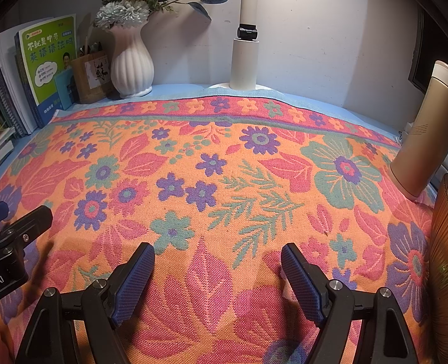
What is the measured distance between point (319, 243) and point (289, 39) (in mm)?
393

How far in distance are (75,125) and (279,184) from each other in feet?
1.08

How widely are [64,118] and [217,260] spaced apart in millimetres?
387

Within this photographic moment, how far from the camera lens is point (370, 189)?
0.18m

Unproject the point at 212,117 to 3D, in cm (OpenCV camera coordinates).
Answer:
(-1.6, -8.8, 25.1)

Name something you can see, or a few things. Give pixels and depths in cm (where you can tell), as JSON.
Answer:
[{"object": "ribbed bowl", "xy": [446, 266]}, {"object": "cloth", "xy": [217, 178], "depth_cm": 17.7}]

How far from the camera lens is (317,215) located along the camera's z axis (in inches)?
5.99

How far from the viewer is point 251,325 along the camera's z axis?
9.1cm

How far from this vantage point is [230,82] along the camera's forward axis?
1.098 feet

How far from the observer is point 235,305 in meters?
0.10

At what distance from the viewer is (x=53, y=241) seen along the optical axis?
4.45 inches

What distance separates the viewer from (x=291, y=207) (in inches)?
6.18

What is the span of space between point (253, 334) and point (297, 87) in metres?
0.45

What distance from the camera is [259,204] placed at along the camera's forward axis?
0.16m

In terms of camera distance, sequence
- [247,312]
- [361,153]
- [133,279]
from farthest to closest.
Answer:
[361,153]
[247,312]
[133,279]

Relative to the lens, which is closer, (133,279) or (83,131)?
(133,279)

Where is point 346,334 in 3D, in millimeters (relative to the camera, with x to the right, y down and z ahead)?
(43, 50, 39)

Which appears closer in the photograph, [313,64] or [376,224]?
[376,224]
